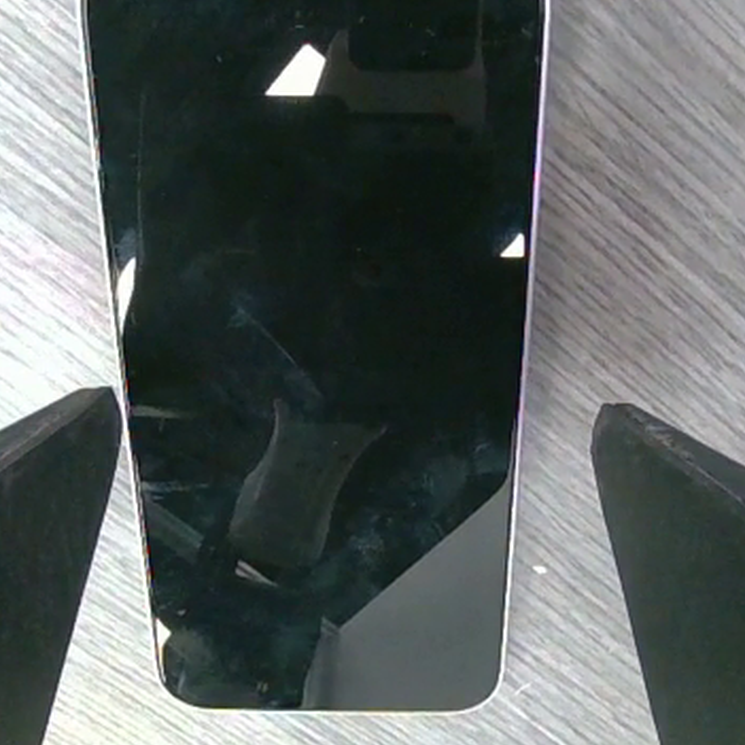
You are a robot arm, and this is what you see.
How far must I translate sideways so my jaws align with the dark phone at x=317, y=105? Something like 0.6 cm left.
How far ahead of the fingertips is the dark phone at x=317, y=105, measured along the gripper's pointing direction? That'd be 3.4 cm.
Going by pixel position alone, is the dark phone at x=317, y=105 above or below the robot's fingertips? In the frame, the dark phone at x=317, y=105 is above the robot's fingertips.
